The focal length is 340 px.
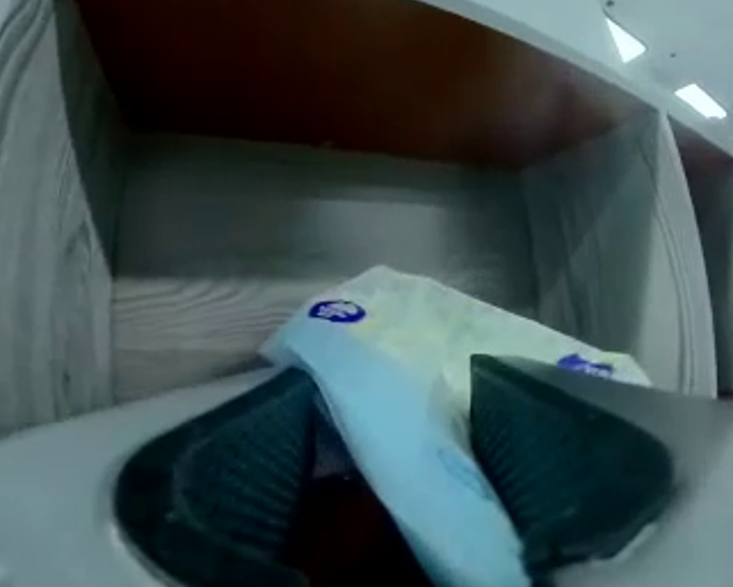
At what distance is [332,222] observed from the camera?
20.8cm

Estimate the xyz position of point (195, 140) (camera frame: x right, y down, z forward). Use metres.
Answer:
(-0.101, -0.084, 0.175)

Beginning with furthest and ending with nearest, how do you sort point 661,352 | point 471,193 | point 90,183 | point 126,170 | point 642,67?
point 642,67 → point 471,193 → point 661,352 → point 126,170 → point 90,183

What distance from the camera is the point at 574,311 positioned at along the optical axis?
0.797ft

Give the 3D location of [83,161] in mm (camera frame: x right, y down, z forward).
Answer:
(-115, -46, 109)

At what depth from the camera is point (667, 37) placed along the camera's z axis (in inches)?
65.22

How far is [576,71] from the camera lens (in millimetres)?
126

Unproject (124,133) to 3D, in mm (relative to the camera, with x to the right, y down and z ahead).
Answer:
(-131, -78, 149)

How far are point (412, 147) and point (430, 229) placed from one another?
0.059m

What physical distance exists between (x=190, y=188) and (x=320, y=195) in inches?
3.03

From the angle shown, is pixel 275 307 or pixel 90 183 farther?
pixel 275 307

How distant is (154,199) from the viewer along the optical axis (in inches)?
6.61

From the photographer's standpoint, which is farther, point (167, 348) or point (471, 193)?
point (471, 193)

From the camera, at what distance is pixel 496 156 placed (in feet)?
0.769

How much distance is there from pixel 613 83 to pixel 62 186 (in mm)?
255

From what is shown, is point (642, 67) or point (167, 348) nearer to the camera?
point (167, 348)

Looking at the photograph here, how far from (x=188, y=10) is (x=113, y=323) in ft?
0.501

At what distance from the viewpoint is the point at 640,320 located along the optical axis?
193mm

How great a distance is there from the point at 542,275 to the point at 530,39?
0.199 m

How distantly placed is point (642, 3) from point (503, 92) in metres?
2.806

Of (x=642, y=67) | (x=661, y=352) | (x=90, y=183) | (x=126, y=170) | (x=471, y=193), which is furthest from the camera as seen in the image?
(x=642, y=67)

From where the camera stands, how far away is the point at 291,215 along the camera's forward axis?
0.198m

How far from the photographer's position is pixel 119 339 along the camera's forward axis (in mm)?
163
